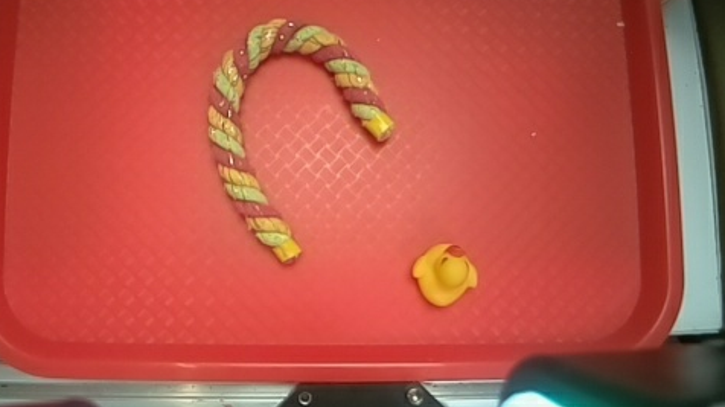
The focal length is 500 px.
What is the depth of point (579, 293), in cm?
28.8
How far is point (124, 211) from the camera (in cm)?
28.3
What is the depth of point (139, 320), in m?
0.28
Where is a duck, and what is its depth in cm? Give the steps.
Pixel: (443, 276)
Edges: (420, 293), (467, 256)
Apparent span = √((467 - 420)² + (293 - 256)²) = 60 px
Physical span ≈ 3.3 cm
Depth = focal length · physical span / apparent span = 500 · 3.3 / 60 = 27.5 cm
